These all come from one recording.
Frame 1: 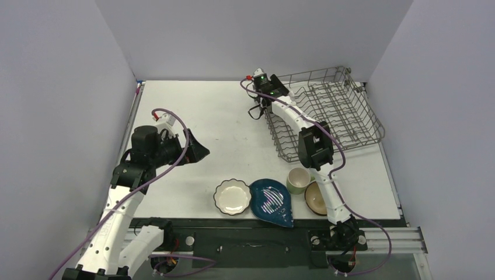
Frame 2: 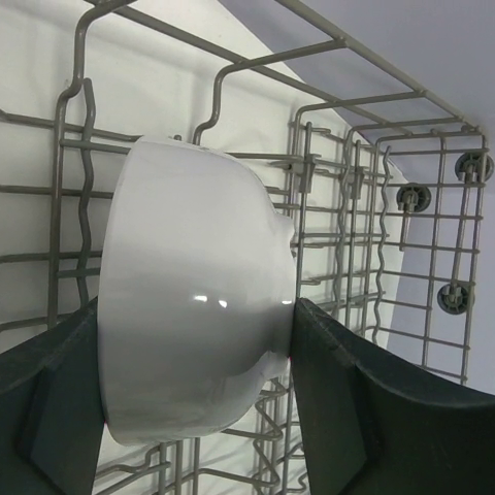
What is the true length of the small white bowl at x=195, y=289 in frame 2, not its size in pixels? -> Approximately 8.7 cm
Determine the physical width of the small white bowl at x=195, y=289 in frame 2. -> Approximately 5.6 cm
